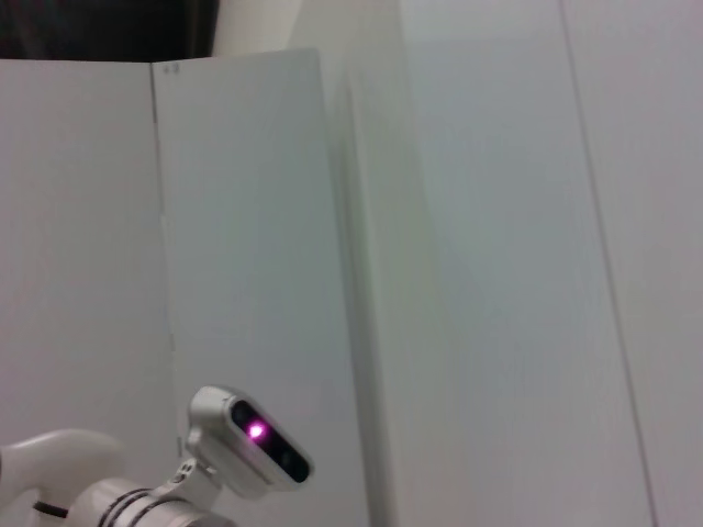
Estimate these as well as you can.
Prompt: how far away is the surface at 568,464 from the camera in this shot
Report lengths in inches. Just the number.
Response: 27.4

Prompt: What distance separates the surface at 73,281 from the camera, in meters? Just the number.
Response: 1.360

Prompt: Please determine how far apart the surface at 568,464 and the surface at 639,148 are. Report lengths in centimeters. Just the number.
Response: 33.2

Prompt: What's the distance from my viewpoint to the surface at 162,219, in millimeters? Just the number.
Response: 1404

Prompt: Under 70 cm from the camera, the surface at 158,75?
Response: No.

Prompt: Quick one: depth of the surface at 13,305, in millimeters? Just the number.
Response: 1333

